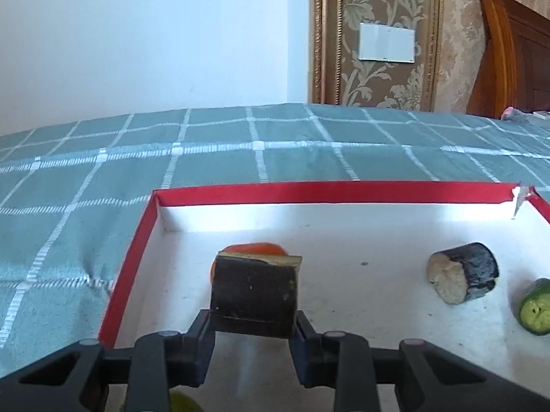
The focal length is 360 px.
Would turning the camera right swing it toward or away from the green checked cloth at (21,224)? -> away from
If I flick the red-rimmed white tray at (127,263) sideways toward whichever left-or-right border of the image is farthest, does it go right or left? -> right
